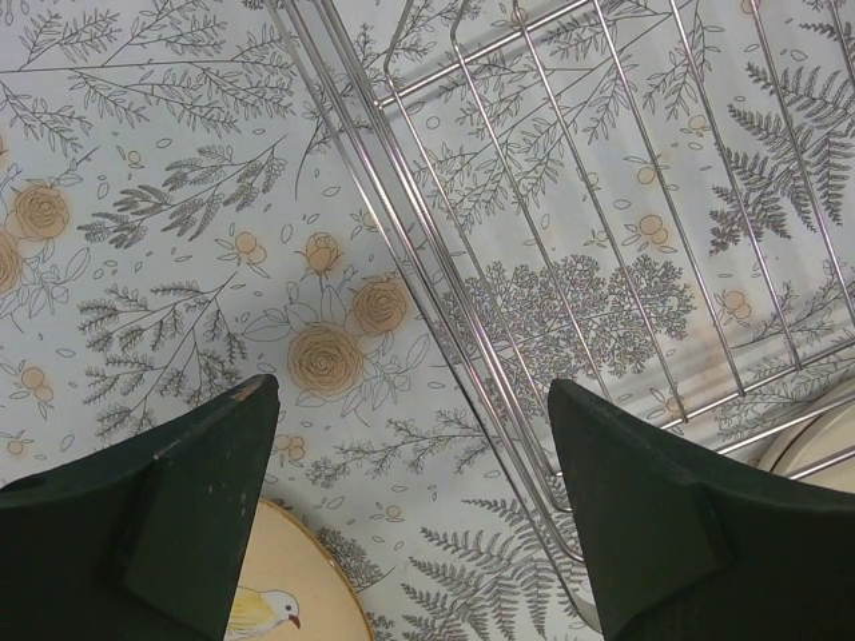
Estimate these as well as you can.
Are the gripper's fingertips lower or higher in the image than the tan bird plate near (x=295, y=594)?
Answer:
higher
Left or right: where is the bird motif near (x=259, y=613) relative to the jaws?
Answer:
left
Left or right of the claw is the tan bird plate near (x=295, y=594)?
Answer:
left
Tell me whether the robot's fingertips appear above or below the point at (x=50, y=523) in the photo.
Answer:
above
